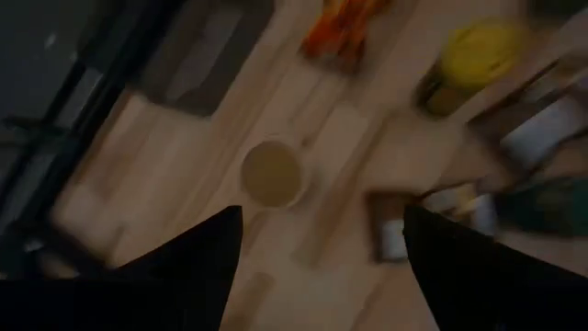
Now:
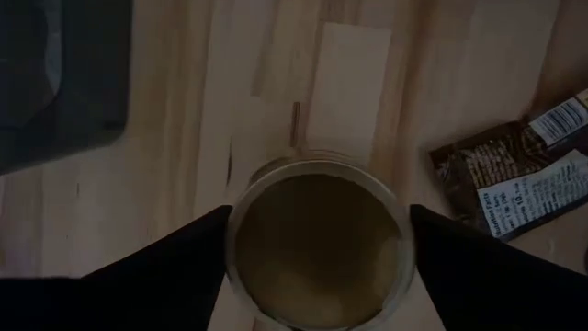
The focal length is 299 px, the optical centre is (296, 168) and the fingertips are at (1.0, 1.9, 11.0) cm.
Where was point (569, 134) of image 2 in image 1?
[441, 210]
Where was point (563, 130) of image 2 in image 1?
[438, 207]
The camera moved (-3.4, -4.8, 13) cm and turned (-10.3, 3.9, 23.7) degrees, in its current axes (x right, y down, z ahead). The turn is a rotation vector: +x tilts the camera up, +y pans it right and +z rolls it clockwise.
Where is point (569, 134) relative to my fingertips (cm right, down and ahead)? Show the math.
Match in image 1: (441, 210)
Lens distortion: small
Corrected for the turn = (441, 210) rotated by (10.3, -3.9, -23.7) degrees = (412, 101)
Parallax in x = 412 − 569 = -157 px
Pixels from centre = 412 − 296 = 116 px
Depth = (focal length × move right − pixels from centre × move ahead) / parallax = (299 × (-3.4) − 116 × 13) / (-157) = (-1016.6 − 1508) / (-157) = -2524.6 / (-157) = 16.1 cm
Right of the camera ≈ 14.9 cm
Down from the camera ≈ -1.8 cm
Offset = (right, down, depth) − fingertips = (14.9, -1.8, 16.1) − (1.0, 1.9, 11.0) = (13.9, -3.7, 5.1) cm
Would the fingertips close on that exact spot? no
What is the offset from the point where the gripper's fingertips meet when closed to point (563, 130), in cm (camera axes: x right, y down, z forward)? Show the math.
Match in image 1: (438, 207)
Lens distortion: small
Corrected for the turn = (438, 207) rotated by (10.3, -3.9, -23.7) degrees = (408, 99)
Parallax in x = 408 − 563 = -155 px
Pixels from centre = 408 − 296 = 112 px
Depth = (focal length × move right − pixels from centre × move ahead) / parallax = (299 × (-3.4) − 112 × 13) / (-155) = (-1016.6 − 1456) / (-155) = -2472.6 / (-155) = 16.0 cm
Right of the camera ≈ 14.5 cm
Down from the camera ≈ -2.1 cm
Offset = (right, down, depth) − fingertips = (14.5, -2.1, 16.0) − (1.0, 1.9, 11.0) = (13.5, -4.0, 5.0) cm
Would the fingertips close on that exact spot? no
